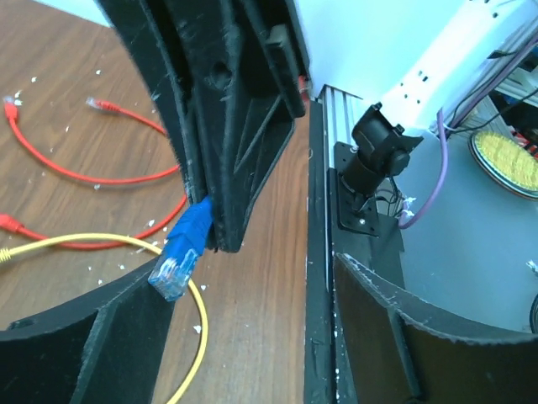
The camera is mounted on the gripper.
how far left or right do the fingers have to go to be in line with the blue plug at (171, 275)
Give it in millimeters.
left 28mm
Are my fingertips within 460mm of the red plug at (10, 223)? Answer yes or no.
yes
